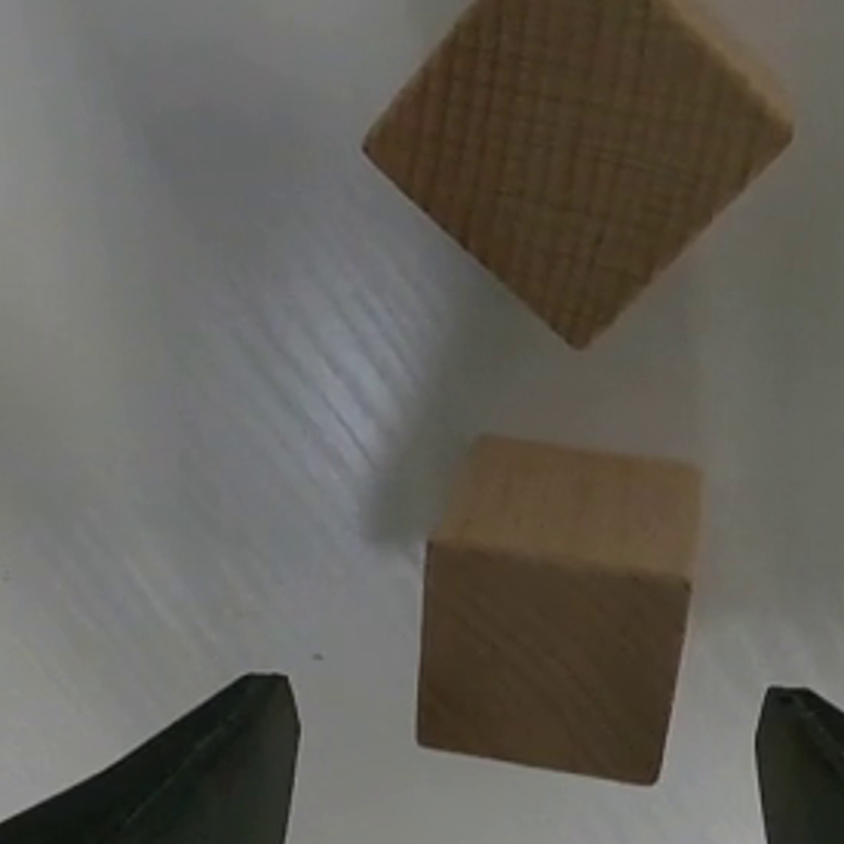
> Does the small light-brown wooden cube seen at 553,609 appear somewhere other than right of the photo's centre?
no
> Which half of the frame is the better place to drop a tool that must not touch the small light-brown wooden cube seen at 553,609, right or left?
left
